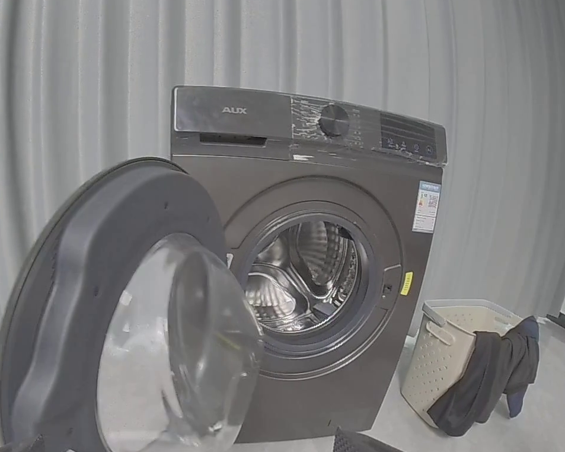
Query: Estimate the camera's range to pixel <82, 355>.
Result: It's about 18.6 centimetres away.
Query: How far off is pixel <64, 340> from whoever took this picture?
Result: I'd say 16.9 centimetres.
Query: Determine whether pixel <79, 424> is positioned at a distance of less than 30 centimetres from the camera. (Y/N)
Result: Y
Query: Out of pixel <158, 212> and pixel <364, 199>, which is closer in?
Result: Pixel <158, 212>, by the look of it.
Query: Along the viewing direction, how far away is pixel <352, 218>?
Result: Its depth is about 66.0 centimetres.
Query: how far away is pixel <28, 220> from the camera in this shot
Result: 86.1 centimetres or so.
